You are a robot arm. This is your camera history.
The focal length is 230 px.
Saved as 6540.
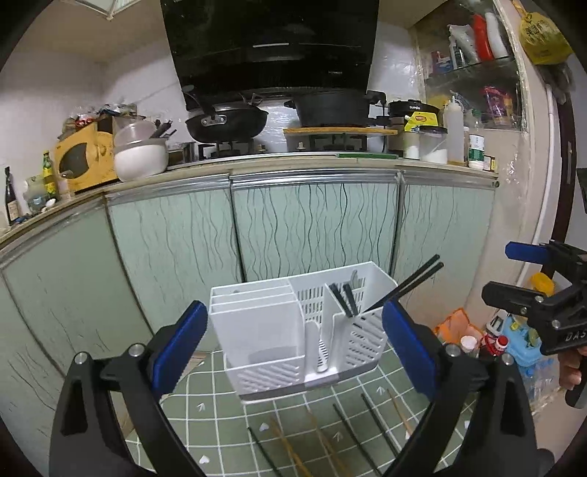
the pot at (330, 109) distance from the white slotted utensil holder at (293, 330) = 71.2 cm
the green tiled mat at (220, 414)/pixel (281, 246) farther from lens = pixel (281, 246)
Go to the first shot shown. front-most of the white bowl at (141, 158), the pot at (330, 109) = the white bowl
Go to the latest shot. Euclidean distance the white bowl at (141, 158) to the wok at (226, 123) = 29.6 cm
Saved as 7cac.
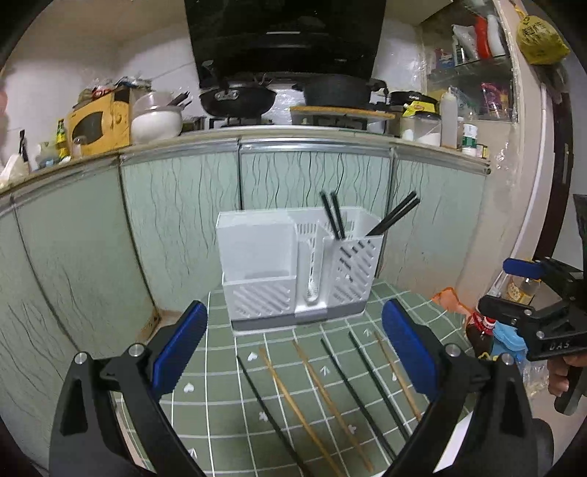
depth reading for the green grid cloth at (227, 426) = 20.0 cm
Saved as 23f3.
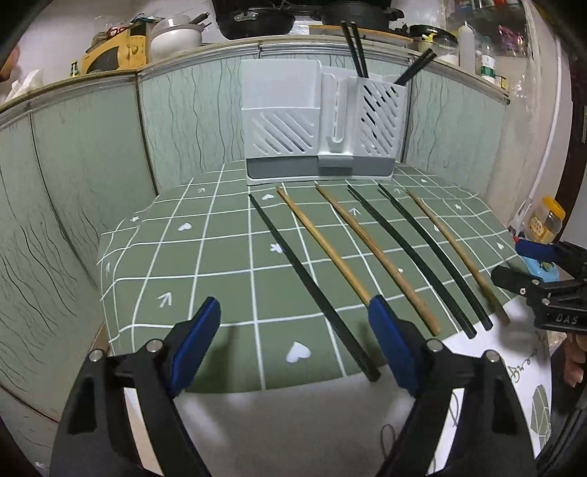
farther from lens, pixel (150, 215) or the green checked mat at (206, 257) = pixel (150, 215)
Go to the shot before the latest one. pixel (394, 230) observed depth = 67.8 cm
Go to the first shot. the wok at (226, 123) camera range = 64.5 cm
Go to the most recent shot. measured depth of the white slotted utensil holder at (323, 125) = 28.1 cm
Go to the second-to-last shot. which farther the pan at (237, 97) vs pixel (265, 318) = the pan at (237, 97)
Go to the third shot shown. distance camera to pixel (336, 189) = 30.2 cm
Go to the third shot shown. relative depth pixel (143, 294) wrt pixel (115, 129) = -32.4 cm
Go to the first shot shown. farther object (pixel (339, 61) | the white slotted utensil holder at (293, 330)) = pixel (339, 61)
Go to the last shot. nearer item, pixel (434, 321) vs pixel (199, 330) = pixel (199, 330)
